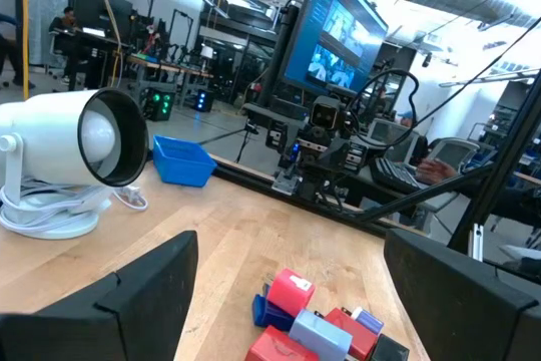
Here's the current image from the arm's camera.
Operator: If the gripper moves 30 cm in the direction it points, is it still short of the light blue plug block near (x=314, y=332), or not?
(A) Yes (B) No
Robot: (B)
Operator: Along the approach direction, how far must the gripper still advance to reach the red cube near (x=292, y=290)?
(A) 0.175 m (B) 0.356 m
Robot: (A)
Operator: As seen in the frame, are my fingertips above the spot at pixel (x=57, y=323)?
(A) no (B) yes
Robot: (B)
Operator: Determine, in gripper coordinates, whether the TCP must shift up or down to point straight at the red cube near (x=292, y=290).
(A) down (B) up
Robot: (A)
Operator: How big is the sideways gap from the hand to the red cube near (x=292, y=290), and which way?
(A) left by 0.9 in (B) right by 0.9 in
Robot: (B)
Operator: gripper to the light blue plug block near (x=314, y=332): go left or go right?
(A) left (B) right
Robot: (B)
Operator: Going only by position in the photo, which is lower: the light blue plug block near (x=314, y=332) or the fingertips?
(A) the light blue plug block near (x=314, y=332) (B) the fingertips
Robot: (A)
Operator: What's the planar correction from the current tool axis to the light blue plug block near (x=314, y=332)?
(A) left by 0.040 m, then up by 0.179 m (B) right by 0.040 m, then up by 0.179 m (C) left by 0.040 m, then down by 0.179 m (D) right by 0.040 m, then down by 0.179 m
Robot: (D)
